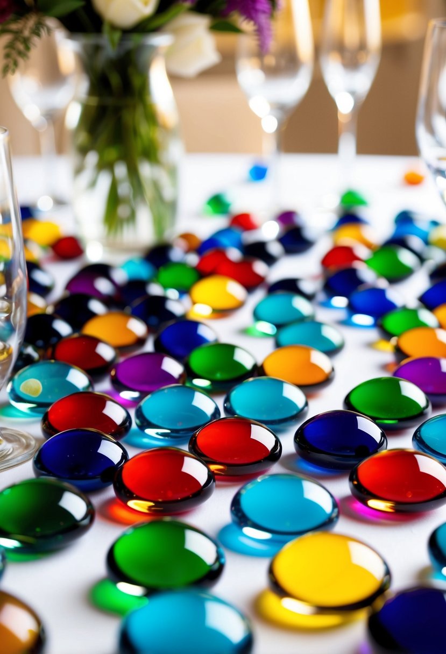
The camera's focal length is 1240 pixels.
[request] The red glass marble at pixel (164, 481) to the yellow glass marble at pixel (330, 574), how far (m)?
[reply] Around 0.060 m
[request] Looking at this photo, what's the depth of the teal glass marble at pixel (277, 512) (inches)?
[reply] Around 13.1 in
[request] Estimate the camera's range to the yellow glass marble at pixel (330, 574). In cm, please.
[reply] Around 30.8 cm
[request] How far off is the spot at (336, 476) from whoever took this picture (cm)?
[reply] Around 37.4 cm
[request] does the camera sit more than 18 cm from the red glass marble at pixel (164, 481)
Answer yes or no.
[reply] Yes
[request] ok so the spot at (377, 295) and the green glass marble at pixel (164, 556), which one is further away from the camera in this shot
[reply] The spot at (377, 295)
